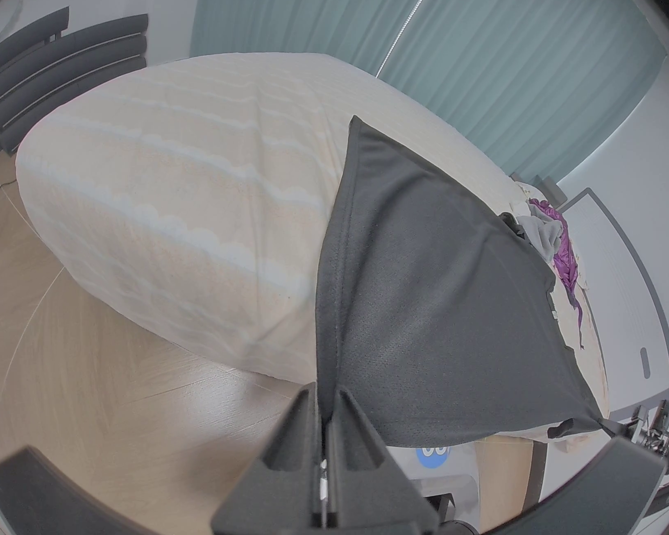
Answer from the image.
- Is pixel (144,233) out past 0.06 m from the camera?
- Yes.
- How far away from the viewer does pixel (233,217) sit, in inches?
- Roughly 6.0 in.
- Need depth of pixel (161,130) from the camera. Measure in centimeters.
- Roughly 16.4 cm.
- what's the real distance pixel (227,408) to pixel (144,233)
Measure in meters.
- Roughly 0.445 m.
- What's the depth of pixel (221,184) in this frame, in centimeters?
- Roughly 16.1 cm.
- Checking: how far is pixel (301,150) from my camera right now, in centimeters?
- Roughly 23.0 cm.
